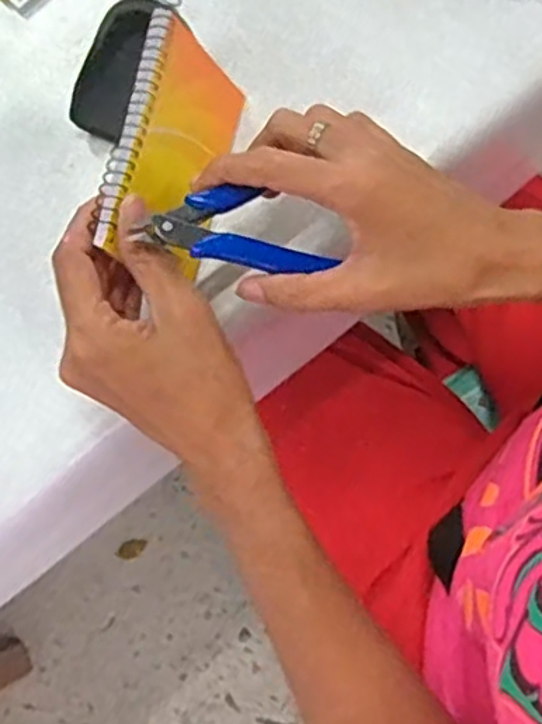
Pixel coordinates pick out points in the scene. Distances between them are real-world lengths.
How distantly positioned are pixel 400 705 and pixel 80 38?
0.401 meters

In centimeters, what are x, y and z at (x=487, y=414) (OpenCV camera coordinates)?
(17.7, 3.8, 65.2)

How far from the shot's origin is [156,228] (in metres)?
0.362

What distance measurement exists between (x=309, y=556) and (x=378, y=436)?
0.796 ft

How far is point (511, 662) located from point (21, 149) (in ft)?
1.216

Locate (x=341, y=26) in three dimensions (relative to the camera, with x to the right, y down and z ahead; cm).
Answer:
(4.3, -20.5, 45.9)

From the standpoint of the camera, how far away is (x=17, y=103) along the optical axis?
473 mm

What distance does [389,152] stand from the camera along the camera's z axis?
367 mm

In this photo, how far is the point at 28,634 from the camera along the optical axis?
3.867 ft

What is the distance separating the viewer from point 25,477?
43.4 cm

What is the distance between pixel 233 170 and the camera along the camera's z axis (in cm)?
36.3

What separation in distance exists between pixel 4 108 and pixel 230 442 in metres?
0.256

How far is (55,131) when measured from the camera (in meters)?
0.466

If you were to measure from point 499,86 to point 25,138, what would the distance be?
0.280 meters

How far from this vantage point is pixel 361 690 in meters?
0.361

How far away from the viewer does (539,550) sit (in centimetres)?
28.9

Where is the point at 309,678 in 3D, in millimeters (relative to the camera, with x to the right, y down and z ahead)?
(18, 131, 365)
